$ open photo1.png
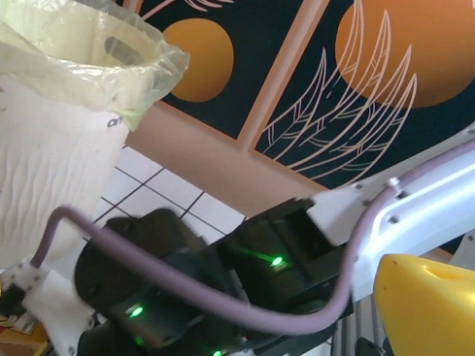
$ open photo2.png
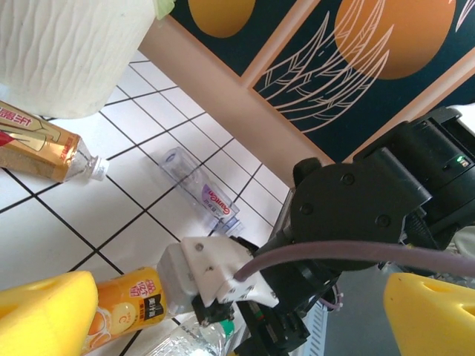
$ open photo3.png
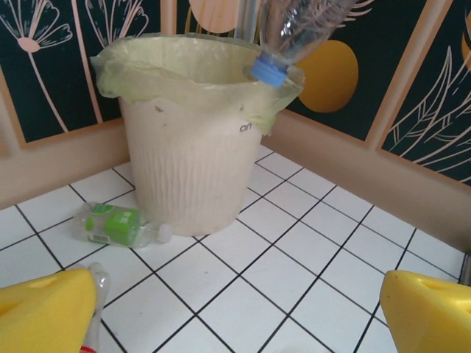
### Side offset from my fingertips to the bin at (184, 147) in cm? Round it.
7 left

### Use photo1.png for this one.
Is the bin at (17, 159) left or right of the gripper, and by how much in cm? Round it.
17 left

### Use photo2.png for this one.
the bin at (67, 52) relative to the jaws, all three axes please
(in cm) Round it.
22 left, 5 up, 34 forward

